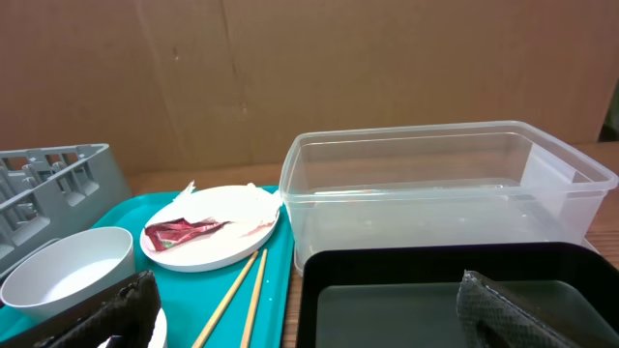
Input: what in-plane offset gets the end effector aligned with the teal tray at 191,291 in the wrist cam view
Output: left: 126 mm, down: 187 mm
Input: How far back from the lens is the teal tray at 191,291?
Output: 339 mm
